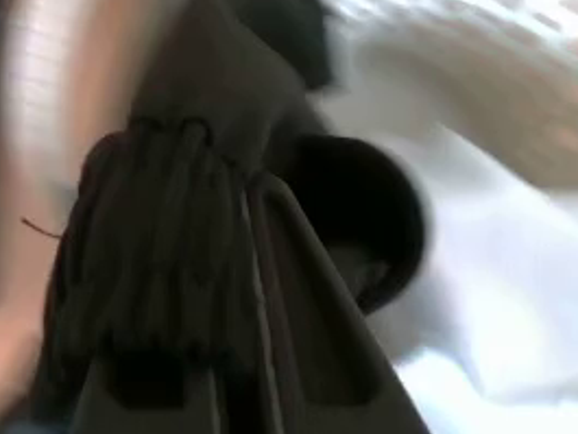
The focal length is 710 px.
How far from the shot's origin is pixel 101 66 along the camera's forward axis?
67.4 centimetres

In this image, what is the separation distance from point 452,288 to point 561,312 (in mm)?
54

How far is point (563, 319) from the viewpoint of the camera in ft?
1.262

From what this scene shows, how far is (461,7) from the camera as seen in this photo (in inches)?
22.51

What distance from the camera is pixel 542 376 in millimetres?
362

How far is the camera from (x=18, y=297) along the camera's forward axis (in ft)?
2.134

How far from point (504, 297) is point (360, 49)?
0.335 meters

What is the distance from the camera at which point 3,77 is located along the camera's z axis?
25.04 inches

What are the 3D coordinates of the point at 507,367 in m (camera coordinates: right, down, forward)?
(0.104, 0.074, 0.371)

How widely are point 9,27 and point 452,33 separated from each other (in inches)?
15.63

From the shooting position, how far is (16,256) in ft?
2.140

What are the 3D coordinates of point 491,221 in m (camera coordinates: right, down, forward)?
(0.116, 0.003, 0.445)

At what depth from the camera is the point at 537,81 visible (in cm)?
60.6

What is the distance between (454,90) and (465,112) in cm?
2.2

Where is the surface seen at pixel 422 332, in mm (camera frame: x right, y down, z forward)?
(69, 63, 401)

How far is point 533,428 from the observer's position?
355mm
